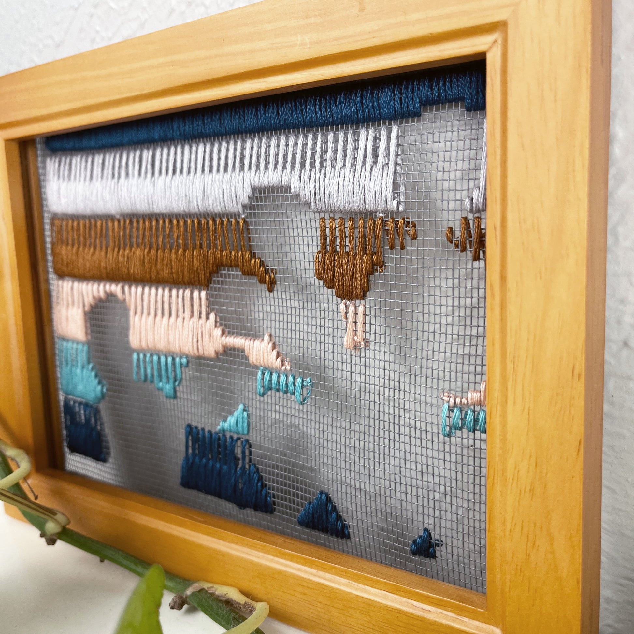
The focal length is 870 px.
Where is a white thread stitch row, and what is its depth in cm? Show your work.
Position in the image: (231, 173)
Opposite edges: (46, 183), (396, 165)
Apparent size = √((396 - 46)² + (183 - 165)²) = 350 px
Real size ≈ 8.6 cm
Depth = focal length × real size / apparent size = 870 × 8.6 / 350 = 21.4 cm
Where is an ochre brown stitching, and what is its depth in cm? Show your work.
Position in the image: (155, 249)
Opposite edges: (52, 245), (275, 272)
Apparent size = √((275 - 52)² + (272 - 245)²) = 225 px
Real size ≈ 5.9 cm
Depth = focal length × real size / apparent size = 870 × 5.9 / 225 = 22.8 cm
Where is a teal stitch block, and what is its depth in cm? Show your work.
Position in the image: (79, 372)
Opposite edges: (60, 338), (95, 404)
Apparent size = √((95 - 60)² + (404 - 338)²) = 75 px
Real size ≈ 2.2 cm
Depth = focal length × real size / apparent size = 870 × 2.2 / 75 = 25.5 cm
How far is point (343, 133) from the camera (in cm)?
19.9
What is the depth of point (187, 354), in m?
0.231
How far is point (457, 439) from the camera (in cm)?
19.7
